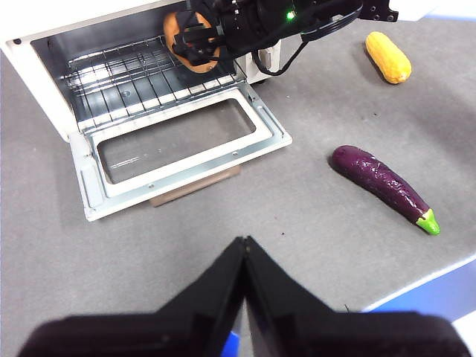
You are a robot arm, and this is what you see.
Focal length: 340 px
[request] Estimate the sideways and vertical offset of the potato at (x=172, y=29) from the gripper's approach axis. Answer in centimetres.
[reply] Left: 9.7 centimetres, up: 10.0 centimetres
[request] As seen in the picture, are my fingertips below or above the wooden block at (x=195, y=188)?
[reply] Below
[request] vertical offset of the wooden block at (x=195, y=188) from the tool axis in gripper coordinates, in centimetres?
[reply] Down: 11.4 centimetres
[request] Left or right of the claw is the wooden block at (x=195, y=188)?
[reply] Left
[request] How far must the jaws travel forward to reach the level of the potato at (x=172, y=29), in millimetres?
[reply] 391 millimetres
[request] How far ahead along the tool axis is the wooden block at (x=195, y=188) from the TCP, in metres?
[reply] 0.348 metres
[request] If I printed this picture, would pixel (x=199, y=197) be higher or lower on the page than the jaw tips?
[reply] Higher
